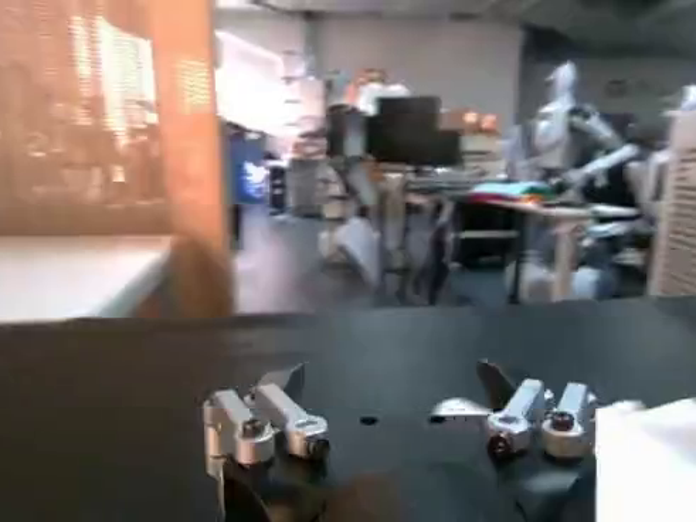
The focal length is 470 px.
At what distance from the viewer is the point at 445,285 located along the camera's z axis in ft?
12.307

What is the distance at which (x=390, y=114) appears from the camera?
7.922ft

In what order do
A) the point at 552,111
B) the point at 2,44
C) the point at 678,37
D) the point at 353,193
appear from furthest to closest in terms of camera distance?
the point at 678,37 → the point at 353,193 → the point at 552,111 → the point at 2,44

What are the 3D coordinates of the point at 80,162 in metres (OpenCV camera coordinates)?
(-0.713, -0.264, 1.280)

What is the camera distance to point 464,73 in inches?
283.96

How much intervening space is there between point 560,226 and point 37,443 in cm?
181.5

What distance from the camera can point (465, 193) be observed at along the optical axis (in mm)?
2255

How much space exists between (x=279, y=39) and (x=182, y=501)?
304.79 inches

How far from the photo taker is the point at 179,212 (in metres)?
1.207

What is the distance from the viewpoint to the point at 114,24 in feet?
3.948

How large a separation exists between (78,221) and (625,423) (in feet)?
4.456

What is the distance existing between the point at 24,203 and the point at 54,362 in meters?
0.996

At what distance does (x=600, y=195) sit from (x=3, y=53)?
3002 mm

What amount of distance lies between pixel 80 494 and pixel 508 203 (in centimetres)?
193.3

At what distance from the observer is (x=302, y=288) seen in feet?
11.920

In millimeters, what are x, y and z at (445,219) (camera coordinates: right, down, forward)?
(502, -213, 2364)

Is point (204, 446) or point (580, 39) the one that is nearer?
point (204, 446)

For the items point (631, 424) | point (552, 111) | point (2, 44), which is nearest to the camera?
point (631, 424)

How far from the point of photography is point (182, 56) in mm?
1043

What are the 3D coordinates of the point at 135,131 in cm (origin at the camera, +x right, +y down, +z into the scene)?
(-56.9, -34.9, 128.1)

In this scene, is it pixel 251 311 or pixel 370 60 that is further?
pixel 370 60

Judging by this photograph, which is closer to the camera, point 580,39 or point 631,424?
point 631,424

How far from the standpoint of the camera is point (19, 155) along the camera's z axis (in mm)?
1249
